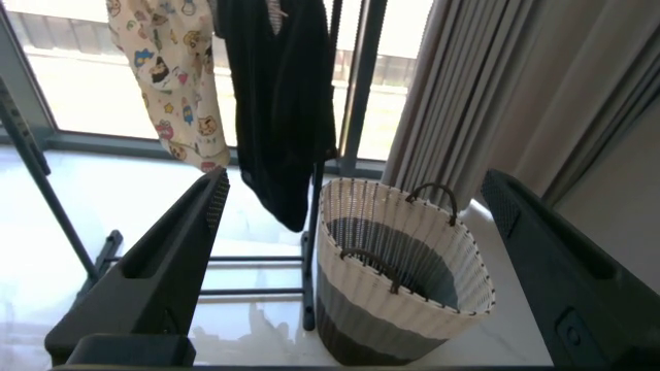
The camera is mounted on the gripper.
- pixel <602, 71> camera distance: 1.2 metres.
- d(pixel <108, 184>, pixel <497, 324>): 1.7 metres.
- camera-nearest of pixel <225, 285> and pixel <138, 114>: Pixel <225, 285>.
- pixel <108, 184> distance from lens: 1.5 metres.
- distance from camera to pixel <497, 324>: 1.2 metres.
